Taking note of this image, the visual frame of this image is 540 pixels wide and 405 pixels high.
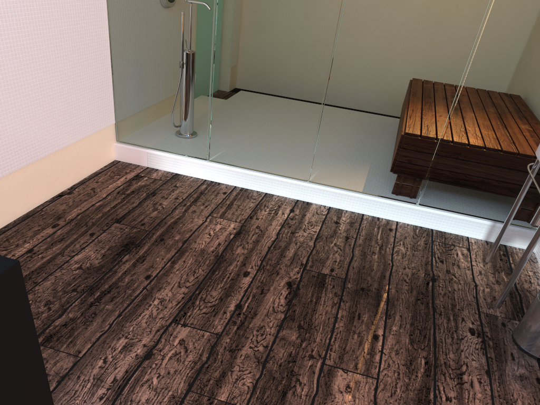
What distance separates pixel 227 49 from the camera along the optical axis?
2677 mm

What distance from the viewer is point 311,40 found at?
2528 millimetres

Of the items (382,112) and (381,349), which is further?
(382,112)

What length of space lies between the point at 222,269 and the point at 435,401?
3.58 ft

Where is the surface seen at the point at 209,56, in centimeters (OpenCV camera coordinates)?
(-35, -96, 272)

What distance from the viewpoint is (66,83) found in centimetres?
257

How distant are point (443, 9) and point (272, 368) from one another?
1.88m

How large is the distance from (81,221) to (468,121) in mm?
2145

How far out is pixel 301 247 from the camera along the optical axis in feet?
8.29

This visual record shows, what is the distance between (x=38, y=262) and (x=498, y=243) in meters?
2.28

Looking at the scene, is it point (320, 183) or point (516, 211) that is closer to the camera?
point (516, 211)

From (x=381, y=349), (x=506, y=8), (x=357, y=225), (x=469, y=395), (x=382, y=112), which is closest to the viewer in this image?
(x=469, y=395)

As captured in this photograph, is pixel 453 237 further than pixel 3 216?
Yes

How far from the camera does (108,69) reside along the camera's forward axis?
2.91 metres

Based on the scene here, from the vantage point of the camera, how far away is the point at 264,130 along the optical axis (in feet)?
9.37

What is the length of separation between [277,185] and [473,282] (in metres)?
1.28

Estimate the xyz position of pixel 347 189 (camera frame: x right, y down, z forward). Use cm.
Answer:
(48, -20, 291)

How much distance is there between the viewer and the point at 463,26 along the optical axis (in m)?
2.29

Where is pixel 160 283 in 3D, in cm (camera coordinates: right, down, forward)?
(-50, 29, 213)

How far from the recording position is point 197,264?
2.29 meters

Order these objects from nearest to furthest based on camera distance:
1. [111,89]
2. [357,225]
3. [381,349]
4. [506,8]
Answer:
[381,349]
[506,8]
[357,225]
[111,89]

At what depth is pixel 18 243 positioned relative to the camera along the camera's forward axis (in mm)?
2279

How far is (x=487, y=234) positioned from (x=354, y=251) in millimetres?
874
